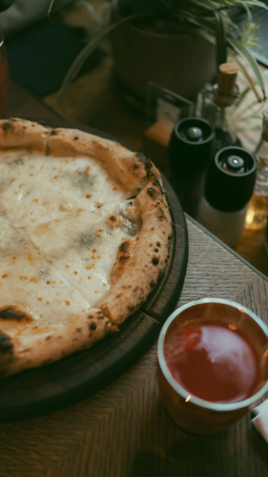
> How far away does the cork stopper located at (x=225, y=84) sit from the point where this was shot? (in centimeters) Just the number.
81.2
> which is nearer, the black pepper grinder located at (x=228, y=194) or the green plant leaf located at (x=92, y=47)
black pepper grinder
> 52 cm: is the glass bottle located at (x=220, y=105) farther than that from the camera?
Yes
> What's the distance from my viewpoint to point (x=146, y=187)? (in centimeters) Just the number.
73.3
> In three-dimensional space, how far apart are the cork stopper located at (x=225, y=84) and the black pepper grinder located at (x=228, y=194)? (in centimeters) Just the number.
13.4
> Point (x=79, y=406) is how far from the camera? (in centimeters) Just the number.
63.8
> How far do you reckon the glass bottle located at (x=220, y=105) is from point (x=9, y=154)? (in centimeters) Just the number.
26.7
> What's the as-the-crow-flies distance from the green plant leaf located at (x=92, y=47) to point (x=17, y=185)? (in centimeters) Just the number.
26.3
